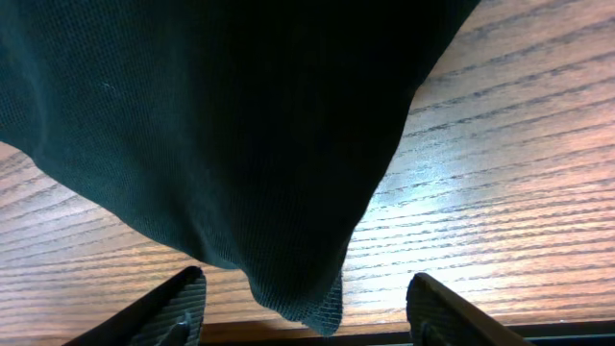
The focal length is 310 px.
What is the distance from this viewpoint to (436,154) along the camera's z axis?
3.85 inches

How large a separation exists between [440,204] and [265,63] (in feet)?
0.253

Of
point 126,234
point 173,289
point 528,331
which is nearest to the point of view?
point 173,289

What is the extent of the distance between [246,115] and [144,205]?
0.052 metres

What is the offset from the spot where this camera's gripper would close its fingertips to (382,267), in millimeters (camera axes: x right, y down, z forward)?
(32, 6, 37)

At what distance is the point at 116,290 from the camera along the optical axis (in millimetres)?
157

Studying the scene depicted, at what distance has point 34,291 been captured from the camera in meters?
0.163

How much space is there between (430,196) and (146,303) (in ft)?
0.294

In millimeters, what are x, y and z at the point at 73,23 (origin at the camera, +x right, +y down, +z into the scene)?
(-54, -34, 71)

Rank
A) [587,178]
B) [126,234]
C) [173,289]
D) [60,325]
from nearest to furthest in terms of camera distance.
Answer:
[173,289]
[587,178]
[126,234]
[60,325]

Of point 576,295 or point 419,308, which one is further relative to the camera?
point 576,295

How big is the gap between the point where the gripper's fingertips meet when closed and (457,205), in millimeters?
60

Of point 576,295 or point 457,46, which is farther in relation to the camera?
point 576,295

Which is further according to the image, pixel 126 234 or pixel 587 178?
pixel 126 234

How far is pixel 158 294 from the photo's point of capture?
7.3cm

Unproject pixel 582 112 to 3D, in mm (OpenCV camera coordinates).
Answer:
(77, -17, 86)

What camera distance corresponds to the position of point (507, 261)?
12.5cm

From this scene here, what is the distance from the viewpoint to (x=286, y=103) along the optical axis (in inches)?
2.91

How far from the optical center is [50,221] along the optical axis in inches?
5.08

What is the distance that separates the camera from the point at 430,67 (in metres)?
0.081

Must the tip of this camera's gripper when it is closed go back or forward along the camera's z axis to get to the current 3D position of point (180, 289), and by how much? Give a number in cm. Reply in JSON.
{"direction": "back", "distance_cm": 1.8}

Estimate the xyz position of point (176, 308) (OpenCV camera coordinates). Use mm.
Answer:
(-32, 33, 75)

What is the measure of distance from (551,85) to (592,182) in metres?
0.041

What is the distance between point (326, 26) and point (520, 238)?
0.348 ft

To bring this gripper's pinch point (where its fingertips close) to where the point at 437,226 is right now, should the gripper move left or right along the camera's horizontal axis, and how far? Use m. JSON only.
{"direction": "right", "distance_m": 0.049}

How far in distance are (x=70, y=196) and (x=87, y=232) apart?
20mm

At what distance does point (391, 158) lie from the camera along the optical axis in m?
0.095
